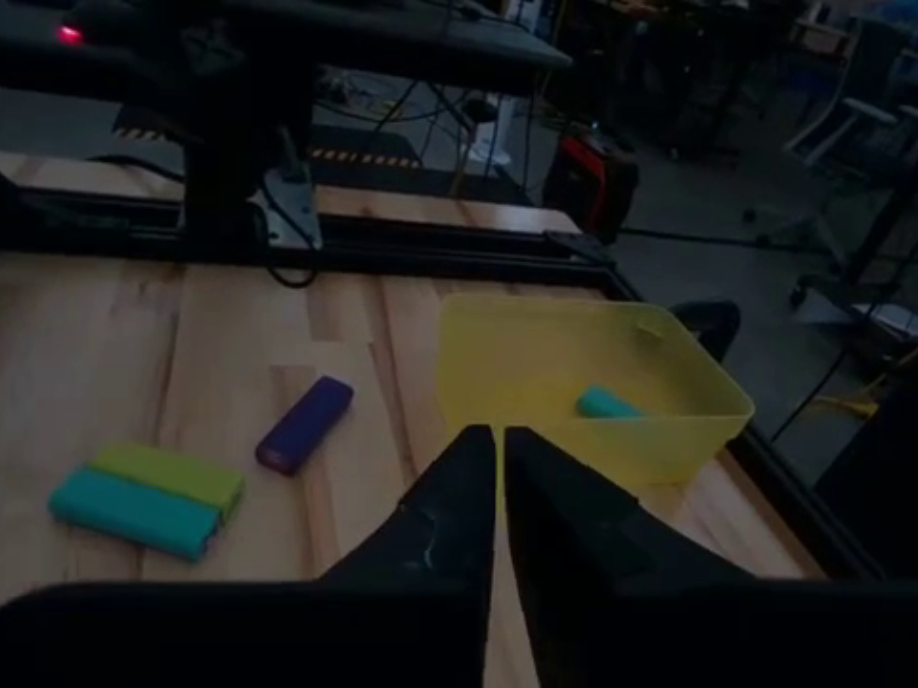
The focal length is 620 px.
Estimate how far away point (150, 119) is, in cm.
43.7
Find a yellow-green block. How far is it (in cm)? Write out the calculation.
Location: (176, 474)
Opposite edges: (108, 447), (238, 499)
Size in pixels = √((238 - 108)² + (499 - 447)²) = 140 px
True size ≈ 7.4 cm
Distance from the camera = focal length · true size / size in pixels = 620 · 7.4 / 140 = 32.8 cm
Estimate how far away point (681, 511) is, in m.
0.39
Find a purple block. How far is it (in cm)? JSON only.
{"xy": [291, 440], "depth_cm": 35.4}
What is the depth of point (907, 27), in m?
2.65
